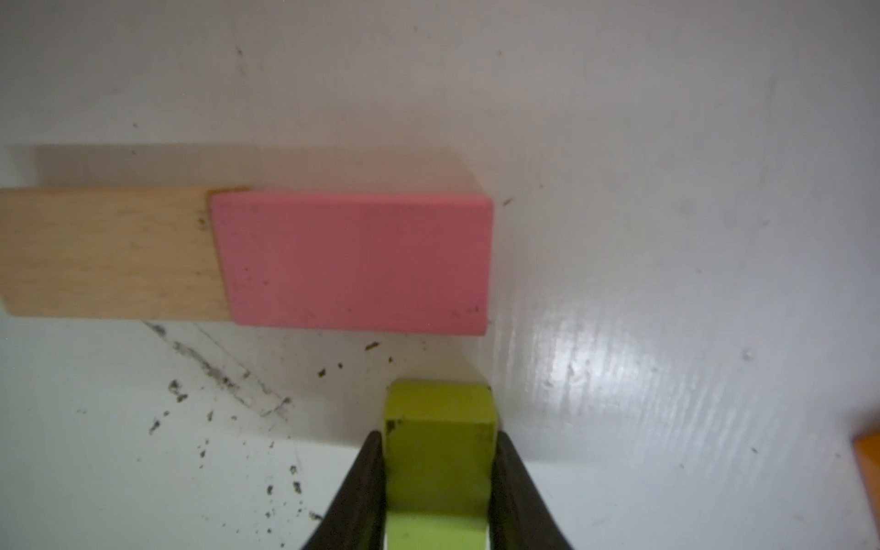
Operator: To aim at the plain wood block @ <109, 252>, where should the TCP go, across and up or down, in cm? No need to be exact.
Robot: left: 8 cm, then up: 6 cm
Operator: Checking alignment with the pink block @ <352, 266>: does the arm go left or right?
Robot: left
Operator: fingertips to the lime green block @ <438, 448> under 1 cm?
Robot: no
